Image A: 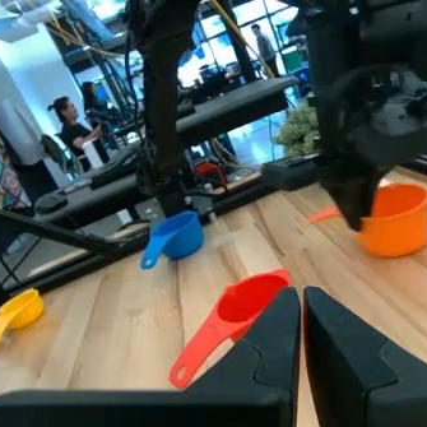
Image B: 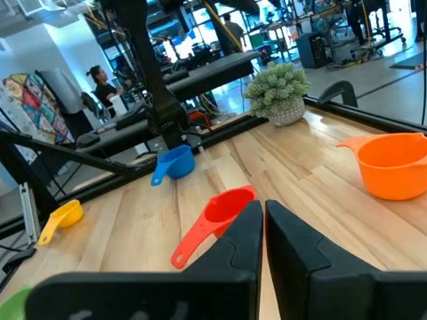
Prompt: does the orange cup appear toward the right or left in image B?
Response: right

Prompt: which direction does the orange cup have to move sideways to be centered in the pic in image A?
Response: left

